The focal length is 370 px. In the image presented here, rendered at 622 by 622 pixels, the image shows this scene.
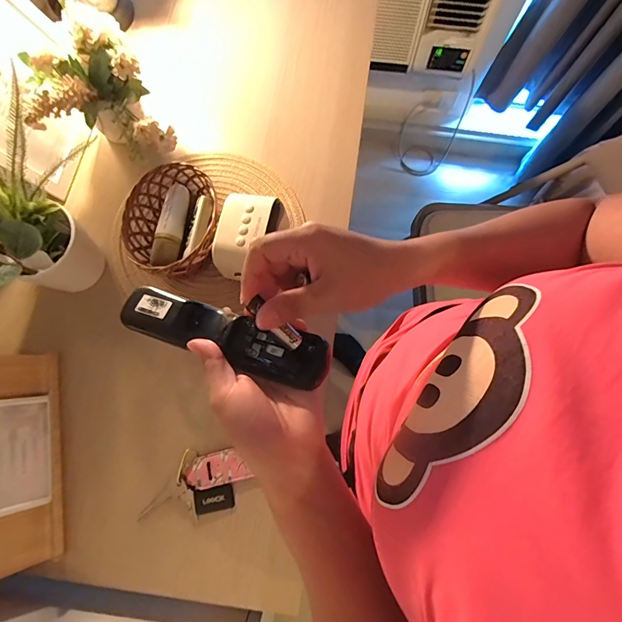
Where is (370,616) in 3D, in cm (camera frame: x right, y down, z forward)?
(4.0, 20.6, 25.0)

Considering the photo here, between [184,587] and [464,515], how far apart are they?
0.433 meters

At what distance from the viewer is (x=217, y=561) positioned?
47.3 centimetres

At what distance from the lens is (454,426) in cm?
21.5

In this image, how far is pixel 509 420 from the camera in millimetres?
201

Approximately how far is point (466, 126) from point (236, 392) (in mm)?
1368

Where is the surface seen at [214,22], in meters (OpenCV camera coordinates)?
(-0.170, -0.511, 0.667)

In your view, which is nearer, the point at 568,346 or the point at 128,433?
the point at 568,346

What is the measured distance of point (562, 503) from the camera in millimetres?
161

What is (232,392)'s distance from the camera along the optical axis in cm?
25.7

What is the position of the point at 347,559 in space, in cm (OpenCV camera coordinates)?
(2.6, 17.1, 25.7)

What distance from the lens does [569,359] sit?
0.638 feet

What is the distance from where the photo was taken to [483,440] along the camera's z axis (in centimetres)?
20.1

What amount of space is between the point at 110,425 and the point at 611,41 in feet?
5.072

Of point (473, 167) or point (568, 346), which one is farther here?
point (473, 167)

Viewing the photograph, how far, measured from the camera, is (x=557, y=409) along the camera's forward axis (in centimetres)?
18.6

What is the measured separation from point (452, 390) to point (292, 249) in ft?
0.450

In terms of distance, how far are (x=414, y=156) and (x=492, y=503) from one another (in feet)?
4.604

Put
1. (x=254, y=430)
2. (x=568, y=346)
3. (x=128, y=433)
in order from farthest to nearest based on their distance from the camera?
(x=128, y=433) → (x=254, y=430) → (x=568, y=346)

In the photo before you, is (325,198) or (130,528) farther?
(325,198)

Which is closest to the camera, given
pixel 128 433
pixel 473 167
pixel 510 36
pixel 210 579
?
pixel 210 579

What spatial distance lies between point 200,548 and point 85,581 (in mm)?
138

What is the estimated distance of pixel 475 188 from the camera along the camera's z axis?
1361mm
